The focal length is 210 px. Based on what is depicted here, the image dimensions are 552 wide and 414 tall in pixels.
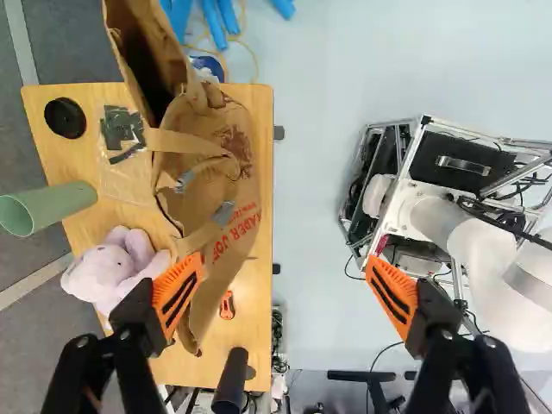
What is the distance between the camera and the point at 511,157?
0.640m

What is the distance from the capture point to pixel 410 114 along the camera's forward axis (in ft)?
3.616

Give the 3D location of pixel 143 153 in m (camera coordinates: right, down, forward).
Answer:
(-0.336, -0.147, 0.491)

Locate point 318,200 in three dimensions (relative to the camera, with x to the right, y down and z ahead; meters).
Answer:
(0.216, -0.086, 1.280)

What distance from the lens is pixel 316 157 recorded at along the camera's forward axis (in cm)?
119.3

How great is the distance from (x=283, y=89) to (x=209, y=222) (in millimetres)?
1037

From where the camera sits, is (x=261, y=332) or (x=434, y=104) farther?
(x=434, y=104)

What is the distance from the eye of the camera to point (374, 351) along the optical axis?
5.553 feet

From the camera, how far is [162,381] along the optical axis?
0.817 m

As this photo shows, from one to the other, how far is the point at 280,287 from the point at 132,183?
1223 mm

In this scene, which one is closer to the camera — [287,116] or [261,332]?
[261,332]

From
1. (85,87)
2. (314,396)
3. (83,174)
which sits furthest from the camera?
(314,396)

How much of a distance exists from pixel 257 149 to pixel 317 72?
0.838 m

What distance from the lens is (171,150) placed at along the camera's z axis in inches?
8.10

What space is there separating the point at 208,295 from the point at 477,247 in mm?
543

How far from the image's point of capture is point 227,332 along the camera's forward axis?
0.707m

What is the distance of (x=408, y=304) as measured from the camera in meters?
0.120

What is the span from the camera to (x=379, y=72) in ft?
3.424

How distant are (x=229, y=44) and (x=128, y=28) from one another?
3.557 feet

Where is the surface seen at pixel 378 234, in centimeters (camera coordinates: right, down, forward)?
(31.3, 6.6, 68.4)

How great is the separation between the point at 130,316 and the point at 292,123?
117.6 centimetres

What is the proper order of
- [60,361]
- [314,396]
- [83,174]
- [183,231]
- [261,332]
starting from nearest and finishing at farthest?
[60,361] < [183,231] < [83,174] < [261,332] < [314,396]

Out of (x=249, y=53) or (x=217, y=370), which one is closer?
(x=217, y=370)
